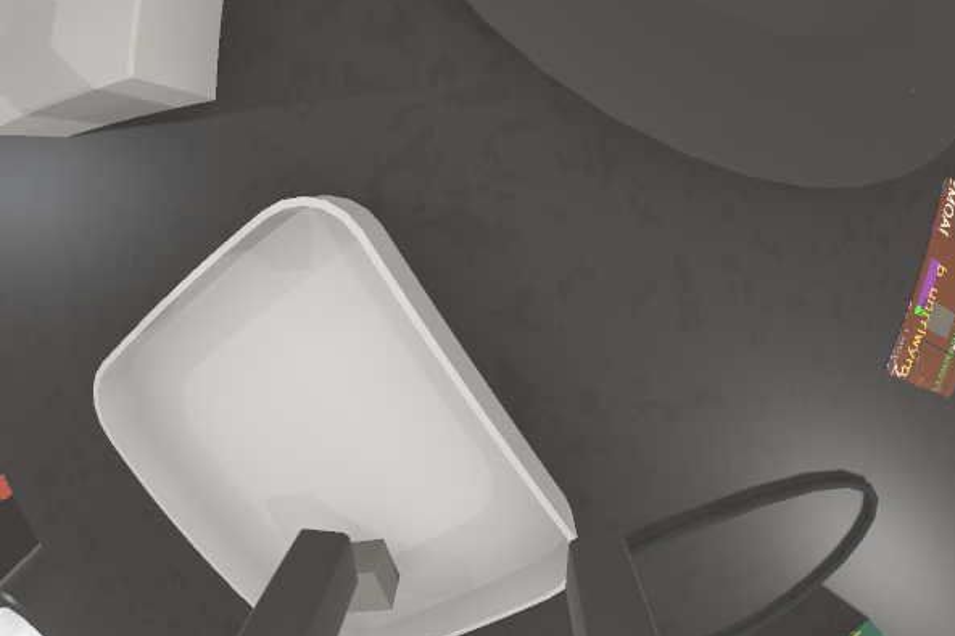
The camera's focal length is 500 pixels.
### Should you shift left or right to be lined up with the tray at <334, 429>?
left

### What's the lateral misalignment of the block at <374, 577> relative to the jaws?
34 millimeters to the left

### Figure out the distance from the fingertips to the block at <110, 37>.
158 millimeters

